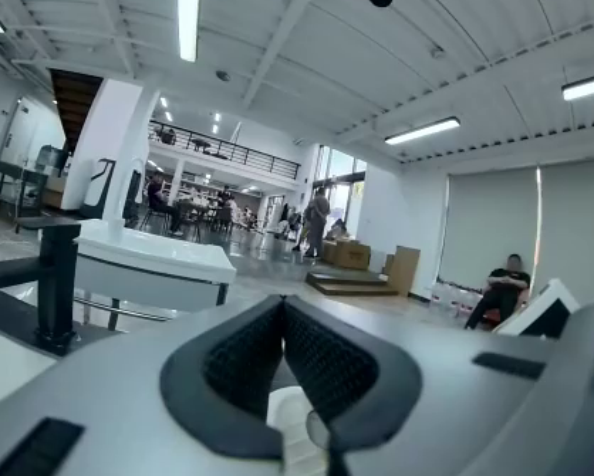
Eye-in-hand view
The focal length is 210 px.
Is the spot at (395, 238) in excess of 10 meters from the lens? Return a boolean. false
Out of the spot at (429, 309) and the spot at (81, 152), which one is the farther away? the spot at (429, 309)
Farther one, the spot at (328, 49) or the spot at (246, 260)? the spot at (246, 260)
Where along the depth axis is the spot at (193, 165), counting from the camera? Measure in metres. 4.5 meters
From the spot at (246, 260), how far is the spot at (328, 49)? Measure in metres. 3.2 meters
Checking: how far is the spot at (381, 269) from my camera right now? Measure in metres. 4.9 meters
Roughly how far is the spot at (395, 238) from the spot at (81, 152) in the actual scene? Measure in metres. 6.1 meters
